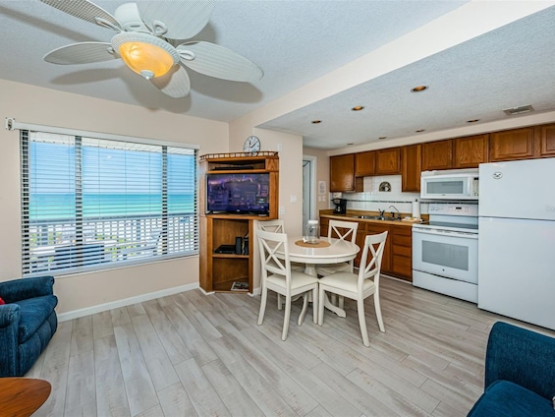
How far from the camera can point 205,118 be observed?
3.61 meters

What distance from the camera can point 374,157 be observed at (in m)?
4.70

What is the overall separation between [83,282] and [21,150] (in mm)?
1529

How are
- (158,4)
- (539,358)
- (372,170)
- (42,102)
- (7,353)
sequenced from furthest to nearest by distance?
(372,170) → (42,102) → (7,353) → (539,358) → (158,4)

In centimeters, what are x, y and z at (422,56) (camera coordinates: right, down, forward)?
(98, -103, 174)

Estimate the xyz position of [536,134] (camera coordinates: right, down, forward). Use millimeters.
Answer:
(3047, -875, 3088)

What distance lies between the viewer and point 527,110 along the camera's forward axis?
9.56ft

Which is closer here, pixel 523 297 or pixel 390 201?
pixel 523 297

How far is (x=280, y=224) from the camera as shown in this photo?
3502 mm

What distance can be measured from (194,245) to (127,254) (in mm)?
883

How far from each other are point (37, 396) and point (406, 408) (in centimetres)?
206

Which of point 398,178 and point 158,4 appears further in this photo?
point 398,178

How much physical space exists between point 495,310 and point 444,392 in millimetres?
1787

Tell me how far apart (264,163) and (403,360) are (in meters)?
2.59

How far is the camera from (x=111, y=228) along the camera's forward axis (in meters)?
2.96

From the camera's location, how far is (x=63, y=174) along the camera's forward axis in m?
2.66

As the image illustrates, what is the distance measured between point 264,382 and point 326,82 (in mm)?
2568

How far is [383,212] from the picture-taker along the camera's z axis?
16.0 ft

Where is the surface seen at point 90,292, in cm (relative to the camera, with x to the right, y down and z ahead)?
(-219, 98, 281)

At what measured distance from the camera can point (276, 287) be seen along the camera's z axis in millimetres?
2527

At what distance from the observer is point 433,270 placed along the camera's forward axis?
359cm

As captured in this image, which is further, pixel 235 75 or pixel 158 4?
pixel 235 75

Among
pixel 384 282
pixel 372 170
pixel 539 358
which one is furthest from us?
pixel 372 170
